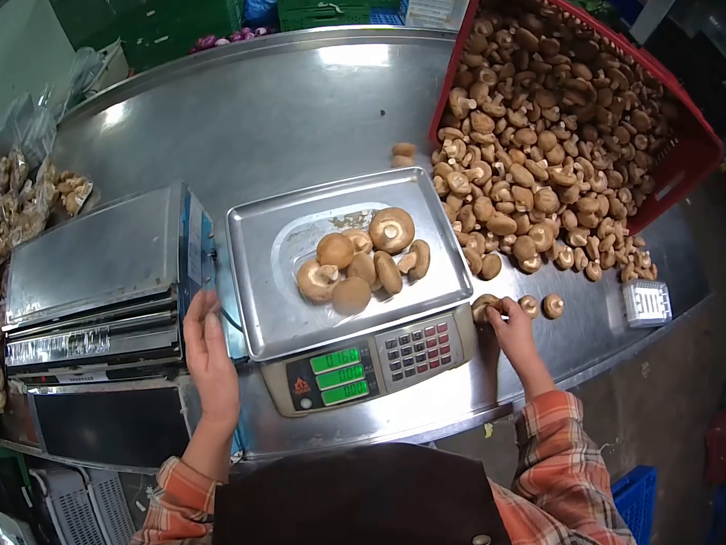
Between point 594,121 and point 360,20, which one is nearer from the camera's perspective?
point 594,121

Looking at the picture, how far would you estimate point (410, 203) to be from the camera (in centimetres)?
49.9

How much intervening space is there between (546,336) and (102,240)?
2.665 ft

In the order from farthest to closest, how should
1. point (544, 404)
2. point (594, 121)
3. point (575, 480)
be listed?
point (594, 121), point (544, 404), point (575, 480)

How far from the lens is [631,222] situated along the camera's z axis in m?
0.59

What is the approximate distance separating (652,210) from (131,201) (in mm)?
1075

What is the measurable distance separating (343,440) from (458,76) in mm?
708

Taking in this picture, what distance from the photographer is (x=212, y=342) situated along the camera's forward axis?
29.9 cm

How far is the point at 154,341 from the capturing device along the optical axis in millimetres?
338

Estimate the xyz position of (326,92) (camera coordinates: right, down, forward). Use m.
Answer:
(-0.093, -0.456, 0.714)

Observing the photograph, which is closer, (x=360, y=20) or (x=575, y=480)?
(x=575, y=480)

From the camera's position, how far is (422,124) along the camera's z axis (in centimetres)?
74.1

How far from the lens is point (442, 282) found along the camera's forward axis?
466mm

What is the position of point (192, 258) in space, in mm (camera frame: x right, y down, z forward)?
(-254, -23, 429)

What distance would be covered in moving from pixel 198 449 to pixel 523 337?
1.533ft

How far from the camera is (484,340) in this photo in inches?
21.16

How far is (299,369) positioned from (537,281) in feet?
1.59

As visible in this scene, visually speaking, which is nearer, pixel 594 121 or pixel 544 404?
pixel 544 404

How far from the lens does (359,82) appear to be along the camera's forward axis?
28.82 inches

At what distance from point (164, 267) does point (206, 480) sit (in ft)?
0.90

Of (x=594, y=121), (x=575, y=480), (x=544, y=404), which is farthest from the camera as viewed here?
(x=594, y=121)

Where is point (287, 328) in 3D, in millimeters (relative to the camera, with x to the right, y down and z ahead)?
(-102, 75, 419)

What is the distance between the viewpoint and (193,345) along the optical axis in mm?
296
